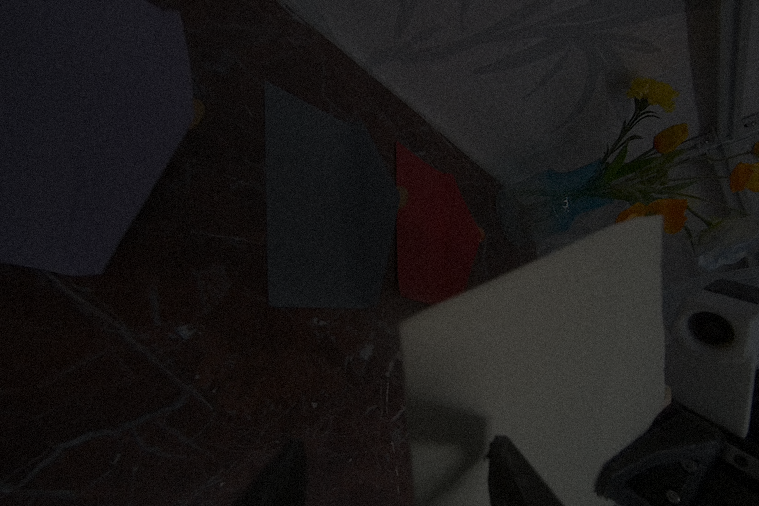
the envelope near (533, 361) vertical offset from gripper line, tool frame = up 0.016 metres
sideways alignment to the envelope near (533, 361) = right 0.046 metres
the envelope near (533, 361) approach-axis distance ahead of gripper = 0.020 metres
